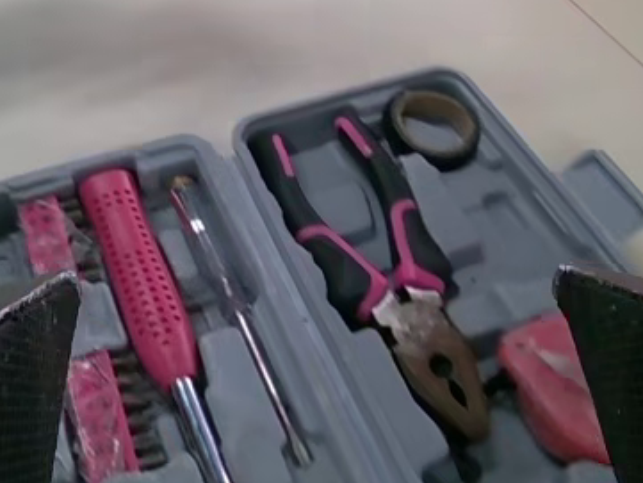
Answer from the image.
The tool case at x=508, y=218, when compared with the pink handle in the photo, sits on the right.
the on-screen vertical direction for getting the pink handle to the tool case at x=508, y=218 is up
